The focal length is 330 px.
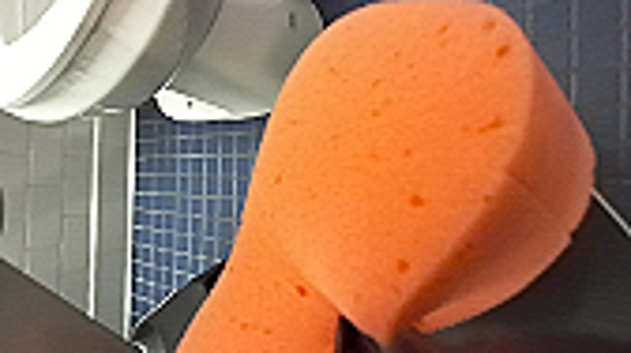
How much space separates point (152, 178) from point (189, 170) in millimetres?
157

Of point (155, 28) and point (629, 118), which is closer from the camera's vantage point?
point (155, 28)

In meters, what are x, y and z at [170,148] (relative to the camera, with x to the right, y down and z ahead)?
(-0.366, -0.084, 0.882)

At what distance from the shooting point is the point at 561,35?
460 millimetres

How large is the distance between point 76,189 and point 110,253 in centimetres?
20.2

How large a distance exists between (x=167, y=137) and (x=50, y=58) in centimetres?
57.6

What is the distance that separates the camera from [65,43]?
12.32 inches

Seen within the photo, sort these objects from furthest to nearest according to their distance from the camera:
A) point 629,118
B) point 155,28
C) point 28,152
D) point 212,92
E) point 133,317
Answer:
1. point 133,317
2. point 28,152
3. point 212,92
4. point 629,118
5. point 155,28

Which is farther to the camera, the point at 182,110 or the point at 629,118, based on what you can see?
the point at 182,110

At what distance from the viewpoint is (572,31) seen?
453 millimetres

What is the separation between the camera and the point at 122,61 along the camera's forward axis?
350 mm

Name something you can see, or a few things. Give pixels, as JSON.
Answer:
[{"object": "sponge", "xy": [403, 189]}]

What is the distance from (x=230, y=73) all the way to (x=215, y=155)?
0.935 ft

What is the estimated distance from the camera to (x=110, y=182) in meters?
0.92

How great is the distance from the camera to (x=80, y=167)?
2.833ft

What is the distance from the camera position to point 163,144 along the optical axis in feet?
2.95

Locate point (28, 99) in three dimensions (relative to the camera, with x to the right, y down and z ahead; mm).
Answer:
(-321, -92, 375)

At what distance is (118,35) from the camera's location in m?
0.33
